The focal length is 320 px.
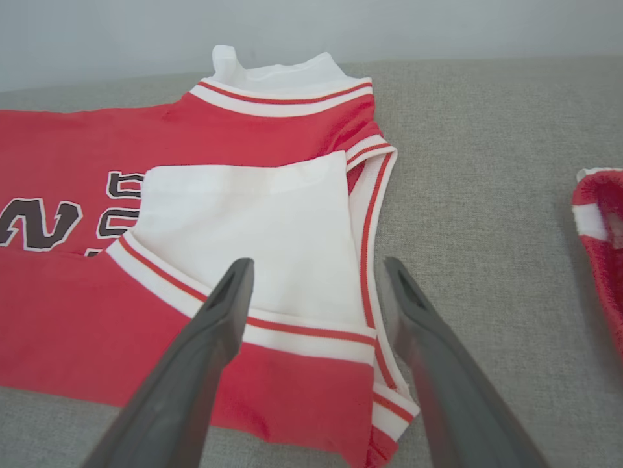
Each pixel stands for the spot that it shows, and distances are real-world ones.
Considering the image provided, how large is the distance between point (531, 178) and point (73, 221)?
29.8 centimetres

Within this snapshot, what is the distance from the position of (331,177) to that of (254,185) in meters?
0.049

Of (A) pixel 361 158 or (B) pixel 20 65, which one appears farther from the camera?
(B) pixel 20 65

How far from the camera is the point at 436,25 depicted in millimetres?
371

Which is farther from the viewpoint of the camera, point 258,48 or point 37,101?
point 258,48

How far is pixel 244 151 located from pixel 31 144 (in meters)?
0.203

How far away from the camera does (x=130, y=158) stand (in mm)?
246

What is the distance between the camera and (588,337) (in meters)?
0.138

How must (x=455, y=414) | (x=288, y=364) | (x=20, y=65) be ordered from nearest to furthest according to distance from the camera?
(x=455, y=414) < (x=288, y=364) < (x=20, y=65)

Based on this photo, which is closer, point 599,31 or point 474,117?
point 474,117

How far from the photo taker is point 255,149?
22.5cm

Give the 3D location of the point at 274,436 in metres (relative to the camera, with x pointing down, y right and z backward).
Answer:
(0.087, -0.016, -0.137)

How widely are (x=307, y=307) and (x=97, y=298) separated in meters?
0.125

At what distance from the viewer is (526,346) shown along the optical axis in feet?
0.462

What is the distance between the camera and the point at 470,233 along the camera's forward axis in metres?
0.171

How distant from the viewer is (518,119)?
213mm

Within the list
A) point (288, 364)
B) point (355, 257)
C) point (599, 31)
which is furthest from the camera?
point (599, 31)

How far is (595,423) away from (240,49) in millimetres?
515

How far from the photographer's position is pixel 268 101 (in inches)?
9.31

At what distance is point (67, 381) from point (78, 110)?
26.1 cm

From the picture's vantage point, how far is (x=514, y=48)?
375 mm

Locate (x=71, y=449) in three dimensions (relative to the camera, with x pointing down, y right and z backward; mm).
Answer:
(106, -118, -157)

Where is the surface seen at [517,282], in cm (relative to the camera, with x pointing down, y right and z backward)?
(2.4, 10.3, -15.4)
